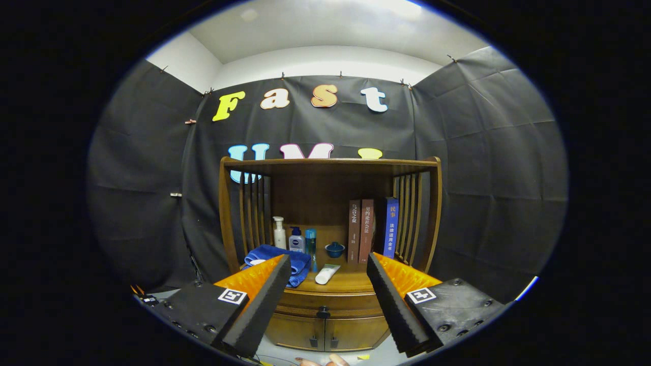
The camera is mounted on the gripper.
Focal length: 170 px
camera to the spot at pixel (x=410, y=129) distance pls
~116.2 cm
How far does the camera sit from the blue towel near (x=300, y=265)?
~42.2 cm
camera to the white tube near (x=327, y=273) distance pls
~43.6 cm
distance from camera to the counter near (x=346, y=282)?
~40.7 cm
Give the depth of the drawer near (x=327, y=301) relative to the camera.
~34.1 cm
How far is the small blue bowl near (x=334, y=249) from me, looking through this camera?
~57.7 cm
